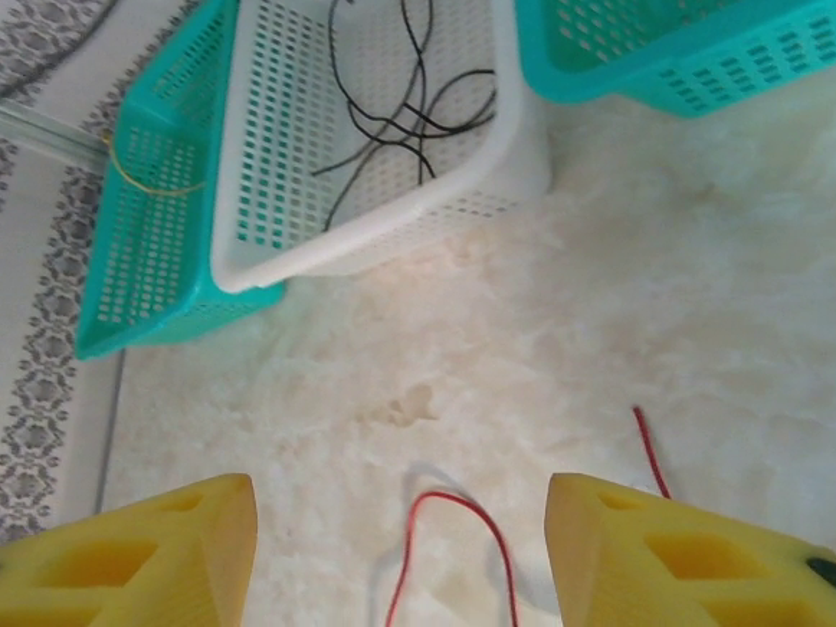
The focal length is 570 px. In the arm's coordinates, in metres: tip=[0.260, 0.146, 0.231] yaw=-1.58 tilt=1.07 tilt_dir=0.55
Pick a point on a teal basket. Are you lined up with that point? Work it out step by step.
Teal basket: at (689, 36)
Where the gripper would land if it went straight down: (757, 510)
Gap right in the picture ≈ 0.039 m (measured parallel to the ground, though from here the point appears left of the landing spot)
Gap up in the picture ≈ 0.158 m
Picture right, in the arm's axes = (cos(yaw), sin(yaw)) = (cos(-1.58), sin(-1.58)) = (-0.009, -1.000)
Picture up, in the arm's axes = (-sin(yaw), cos(yaw)) = (1.000, -0.009)
Move = gap right × picture right + gap up × picture up = 0.039 × (-0.009, -1.000) + 0.158 × (1.000, -0.009) = (0.158, -0.040) m
New position = tip + move = (0.260, 0.146) + (0.158, -0.040) = (0.418, 0.106) m
Distance to move = √(0.158² + (-0.040)²) = 0.163 m
Lined up (within 0.02 m)? 0.163 ≥ 0.02, so no
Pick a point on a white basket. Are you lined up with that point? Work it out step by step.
White basket: at (287, 120)
Where the gripper would land if it went straight down: (757, 510)
Gap right in the picture ≈ -0.273 m
Gap up in the picture ≈ 0.319 m
Picture right, in the arm's axes = (cos(yaw), sin(yaw)) = (cos(-1.58), sin(-1.58)) = (-0.009, -1.000)
Picture up, in the arm's axes = (-sin(yaw), cos(yaw)) = (1.000, -0.009)
Move = gap right × picture right + gap up × picture up = -0.273 × (-0.009, -1.000) + 0.319 × (1.000, -0.009) = (0.321, 0.270) m
New position = tip + move = (0.260, 0.146) + (0.321, 0.270) = (0.581, 0.416) m
Distance to move = √(0.321² + 0.270²) = 0.419 m
Lined up (within 0.02 m)? 0.419 ≥ 0.02, so no
